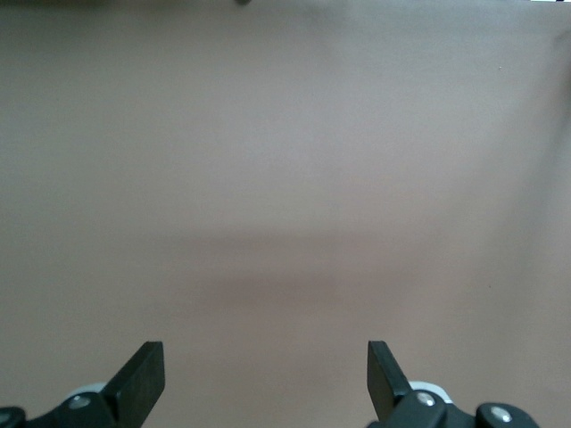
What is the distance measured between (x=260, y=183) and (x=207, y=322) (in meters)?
0.247

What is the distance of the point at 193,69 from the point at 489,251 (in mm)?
559

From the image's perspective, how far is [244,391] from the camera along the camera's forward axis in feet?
1.932

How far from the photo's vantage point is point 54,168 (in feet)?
1.760

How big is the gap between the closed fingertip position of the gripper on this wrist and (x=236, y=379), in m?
0.479

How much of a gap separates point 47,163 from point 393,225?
556 mm

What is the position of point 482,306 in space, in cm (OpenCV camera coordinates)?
(33.0, 15.1, 58.4)

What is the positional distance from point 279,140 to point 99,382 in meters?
0.503

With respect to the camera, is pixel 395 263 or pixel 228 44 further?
pixel 395 263

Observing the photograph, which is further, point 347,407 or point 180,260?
point 347,407

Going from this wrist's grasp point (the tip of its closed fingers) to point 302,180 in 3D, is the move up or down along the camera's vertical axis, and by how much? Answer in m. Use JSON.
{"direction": "up", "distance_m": 0.121}

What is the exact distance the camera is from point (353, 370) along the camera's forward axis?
1.936ft

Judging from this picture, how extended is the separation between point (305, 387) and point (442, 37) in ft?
2.002

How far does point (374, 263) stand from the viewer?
570mm

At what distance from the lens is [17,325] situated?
1.850ft

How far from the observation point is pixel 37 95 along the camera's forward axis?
0.523m

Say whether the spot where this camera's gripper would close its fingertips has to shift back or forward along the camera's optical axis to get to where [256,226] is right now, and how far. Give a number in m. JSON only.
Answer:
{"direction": "forward", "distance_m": 0.393}

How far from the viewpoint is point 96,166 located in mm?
538

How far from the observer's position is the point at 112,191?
54.3cm

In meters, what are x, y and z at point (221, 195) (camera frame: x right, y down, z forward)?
(-0.106, -0.035, 0.549)

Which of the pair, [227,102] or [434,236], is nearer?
[227,102]

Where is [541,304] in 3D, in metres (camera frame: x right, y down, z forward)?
(0.433, 0.149, 0.587)

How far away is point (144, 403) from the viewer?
130 mm

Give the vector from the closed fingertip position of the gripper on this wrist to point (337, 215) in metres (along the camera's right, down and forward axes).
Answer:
(0.090, -0.066, 0.394)

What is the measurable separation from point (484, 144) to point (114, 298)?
65.1 cm
